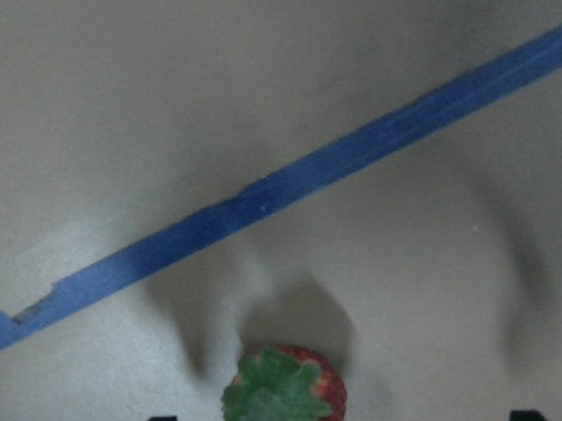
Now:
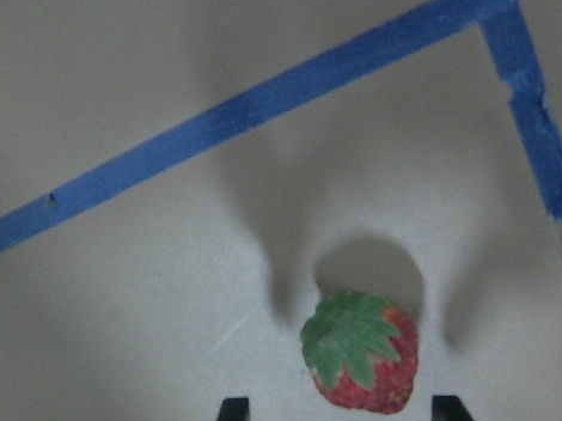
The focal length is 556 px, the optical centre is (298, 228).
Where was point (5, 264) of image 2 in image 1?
out of view
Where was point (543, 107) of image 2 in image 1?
out of view
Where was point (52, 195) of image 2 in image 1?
out of view
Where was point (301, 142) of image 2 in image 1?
out of view
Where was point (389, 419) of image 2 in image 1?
out of view
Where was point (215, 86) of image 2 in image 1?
out of view
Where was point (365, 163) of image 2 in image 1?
out of view
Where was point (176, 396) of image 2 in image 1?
out of view
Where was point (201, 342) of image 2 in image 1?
out of view
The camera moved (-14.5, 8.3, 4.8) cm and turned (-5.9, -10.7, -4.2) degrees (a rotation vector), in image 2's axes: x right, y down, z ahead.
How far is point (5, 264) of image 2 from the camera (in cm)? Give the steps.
In image 1: out of view, so can't triangulate
Depth by eye ≈ 18.4 cm
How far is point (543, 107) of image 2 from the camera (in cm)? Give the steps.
In image 1: out of view, so can't triangulate
Depth by eye ≈ 14.3 cm
